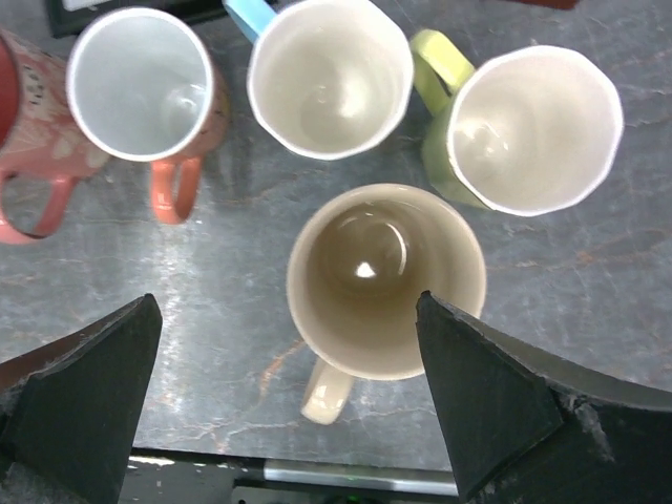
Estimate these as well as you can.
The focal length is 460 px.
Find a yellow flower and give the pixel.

I can't find the yellow flower in this picture.

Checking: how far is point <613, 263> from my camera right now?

Its depth is about 35.4 cm.

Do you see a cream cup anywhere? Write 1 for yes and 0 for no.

1

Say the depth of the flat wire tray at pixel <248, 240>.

The camera can't see the flat wire tray from here.

